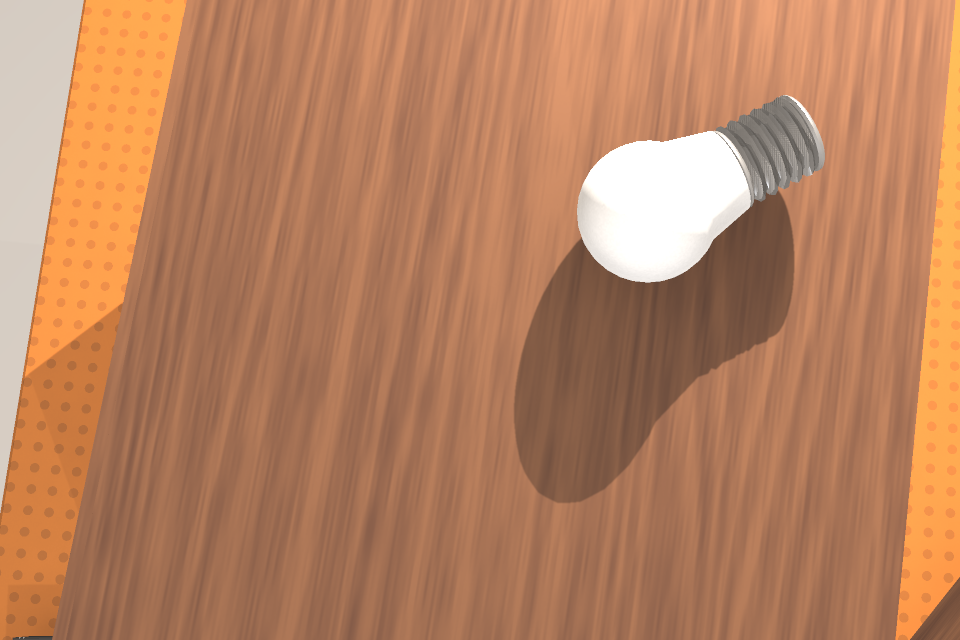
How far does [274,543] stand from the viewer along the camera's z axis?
1.359ft

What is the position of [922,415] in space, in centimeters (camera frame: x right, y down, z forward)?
(23.3, 5.0, 73.5)

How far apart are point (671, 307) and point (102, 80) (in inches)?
17.92

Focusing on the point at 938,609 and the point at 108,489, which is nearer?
the point at 108,489

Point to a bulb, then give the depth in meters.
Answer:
(691, 189), 0.395 meters

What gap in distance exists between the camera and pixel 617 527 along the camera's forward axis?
415 mm

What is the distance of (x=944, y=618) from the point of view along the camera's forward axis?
68.5 centimetres

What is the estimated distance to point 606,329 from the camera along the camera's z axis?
42.7 cm

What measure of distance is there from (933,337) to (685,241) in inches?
15.51

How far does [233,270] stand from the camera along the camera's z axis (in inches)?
16.96

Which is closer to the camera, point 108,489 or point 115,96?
point 108,489

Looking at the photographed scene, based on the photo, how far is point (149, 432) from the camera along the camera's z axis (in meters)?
0.42

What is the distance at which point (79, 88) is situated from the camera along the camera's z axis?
0.77m

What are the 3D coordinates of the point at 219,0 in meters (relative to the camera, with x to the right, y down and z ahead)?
(-0.084, -0.103, 0.448)

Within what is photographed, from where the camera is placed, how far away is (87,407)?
2.417ft

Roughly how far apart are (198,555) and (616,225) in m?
0.16

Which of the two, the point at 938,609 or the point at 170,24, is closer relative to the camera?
the point at 938,609

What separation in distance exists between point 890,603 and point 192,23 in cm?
28.0
